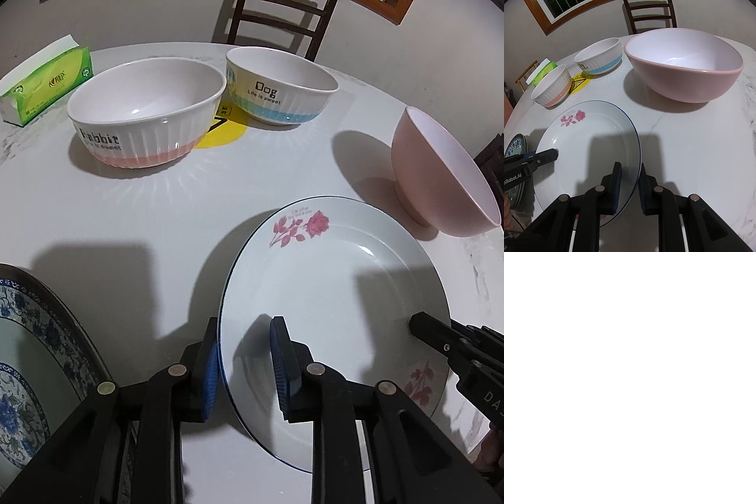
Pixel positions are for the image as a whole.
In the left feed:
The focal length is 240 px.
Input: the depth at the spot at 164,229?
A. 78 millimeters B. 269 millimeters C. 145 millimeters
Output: C
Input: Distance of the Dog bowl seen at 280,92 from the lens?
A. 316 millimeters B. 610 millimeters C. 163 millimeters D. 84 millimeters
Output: C
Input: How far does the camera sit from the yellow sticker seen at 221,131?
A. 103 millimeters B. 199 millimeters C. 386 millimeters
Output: B
